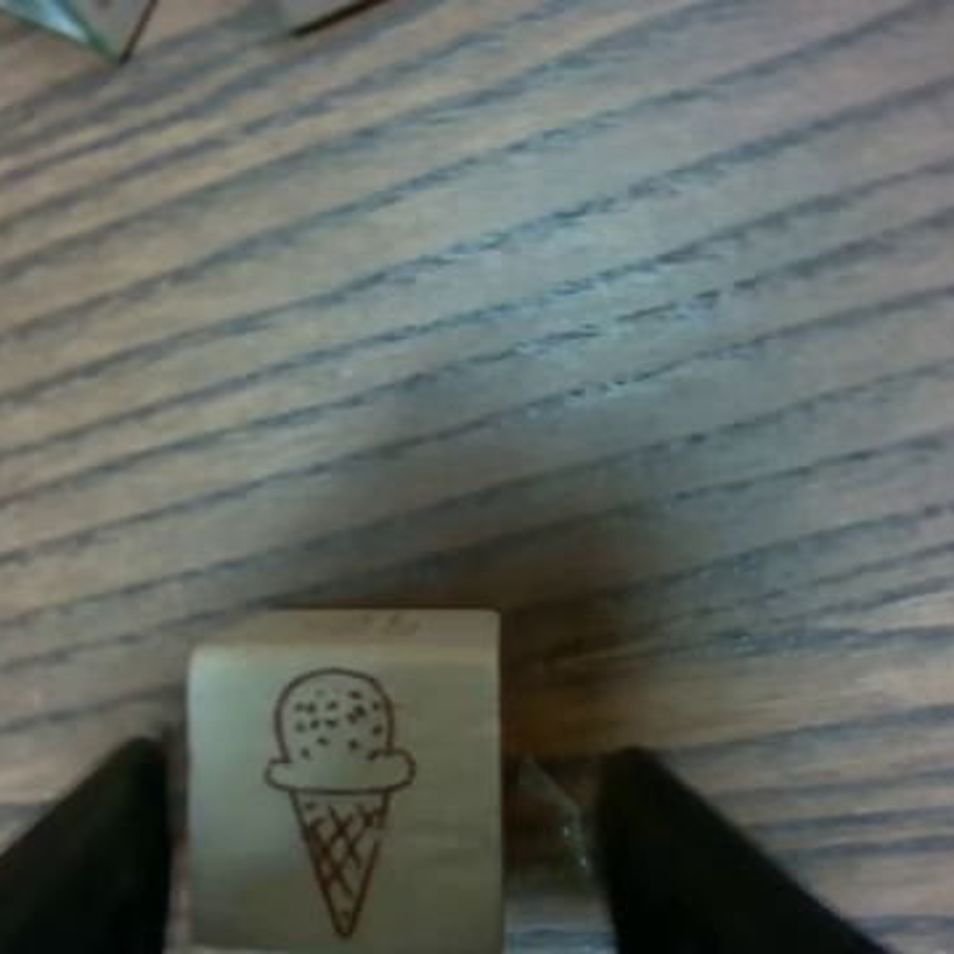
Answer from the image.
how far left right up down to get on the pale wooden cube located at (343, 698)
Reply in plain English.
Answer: Shift it 0.2 inches to the left and 0.8 inches up.
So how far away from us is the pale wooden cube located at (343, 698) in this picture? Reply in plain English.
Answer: Roughly 3.1 inches.
